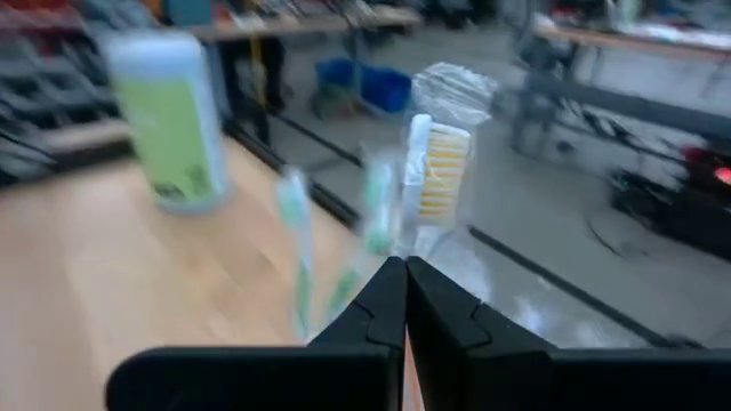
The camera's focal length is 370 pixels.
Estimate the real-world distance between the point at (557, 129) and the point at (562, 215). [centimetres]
109

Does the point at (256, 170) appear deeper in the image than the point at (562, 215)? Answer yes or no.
no

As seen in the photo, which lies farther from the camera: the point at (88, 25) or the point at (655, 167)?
point at (655, 167)

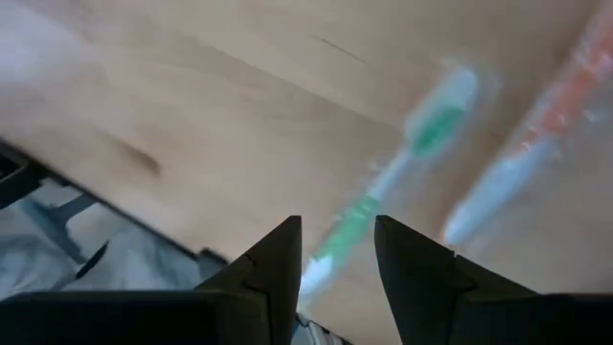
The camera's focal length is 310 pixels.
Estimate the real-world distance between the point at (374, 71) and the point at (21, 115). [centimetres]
33

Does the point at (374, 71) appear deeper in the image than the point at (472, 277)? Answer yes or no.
yes

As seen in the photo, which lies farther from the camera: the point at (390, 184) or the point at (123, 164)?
point at (123, 164)

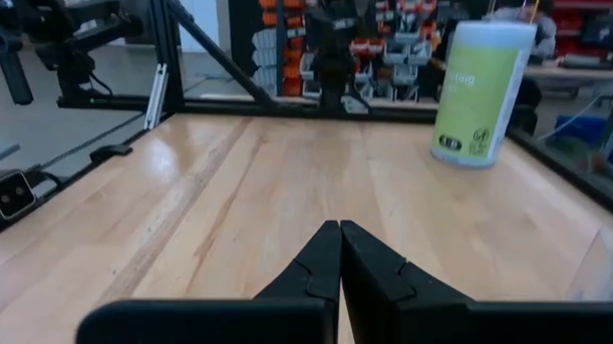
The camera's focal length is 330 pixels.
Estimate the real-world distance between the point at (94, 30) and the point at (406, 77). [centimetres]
194

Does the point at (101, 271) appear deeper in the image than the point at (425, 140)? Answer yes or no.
no

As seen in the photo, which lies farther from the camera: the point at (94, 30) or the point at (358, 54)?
point at (358, 54)

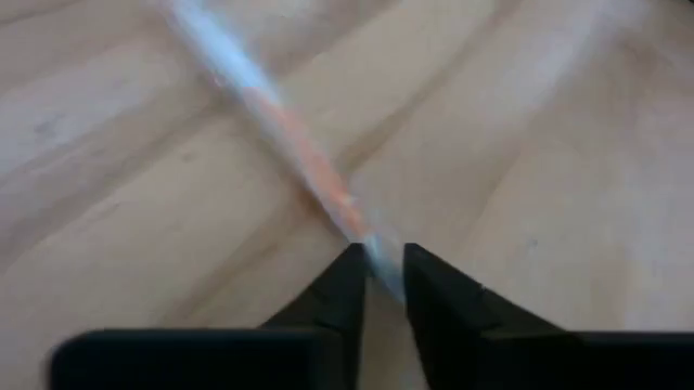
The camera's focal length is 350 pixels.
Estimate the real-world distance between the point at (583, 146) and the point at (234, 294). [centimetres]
17

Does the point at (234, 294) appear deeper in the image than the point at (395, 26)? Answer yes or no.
no

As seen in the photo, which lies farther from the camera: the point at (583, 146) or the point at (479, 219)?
point at (583, 146)

